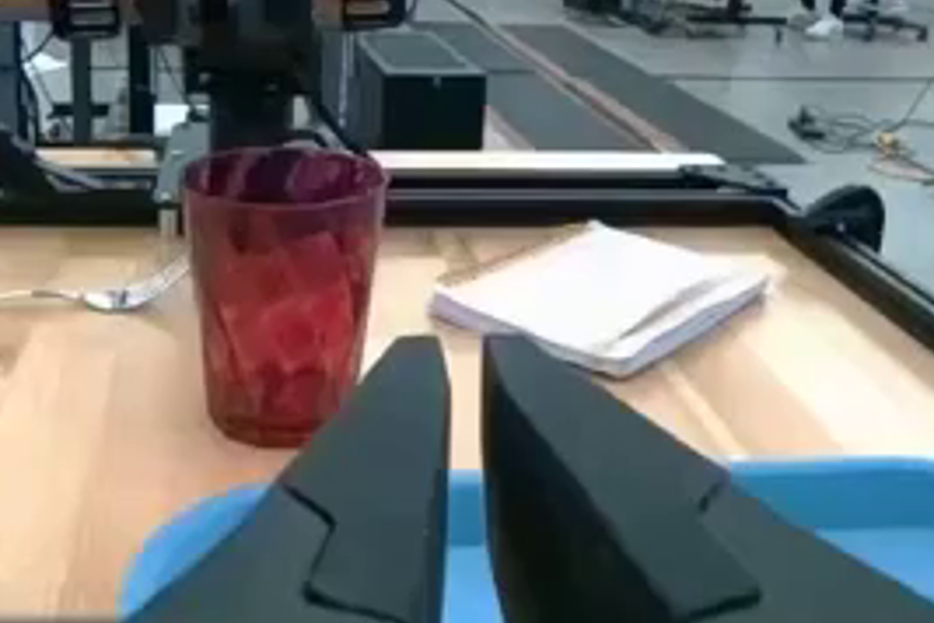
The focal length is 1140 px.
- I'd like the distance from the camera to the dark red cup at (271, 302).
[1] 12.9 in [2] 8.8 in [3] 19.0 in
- [3] 19.0 in
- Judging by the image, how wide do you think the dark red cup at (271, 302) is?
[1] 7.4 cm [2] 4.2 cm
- [1] 7.4 cm
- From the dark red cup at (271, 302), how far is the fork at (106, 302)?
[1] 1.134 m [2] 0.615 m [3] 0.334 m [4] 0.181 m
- [4] 0.181 m
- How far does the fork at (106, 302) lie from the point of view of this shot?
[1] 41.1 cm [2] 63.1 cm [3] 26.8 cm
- [2] 63.1 cm
